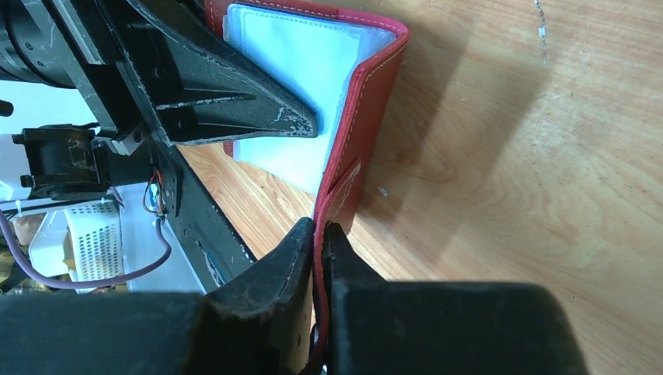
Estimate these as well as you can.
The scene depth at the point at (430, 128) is 6.4 inches.
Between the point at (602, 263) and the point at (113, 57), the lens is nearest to the point at (602, 263).
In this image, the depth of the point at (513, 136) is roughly 5.3 inches.
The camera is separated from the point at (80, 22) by 5.7 inches.
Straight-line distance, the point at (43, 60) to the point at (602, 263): 9.6 inches.
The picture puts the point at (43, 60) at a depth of 6.8 inches.
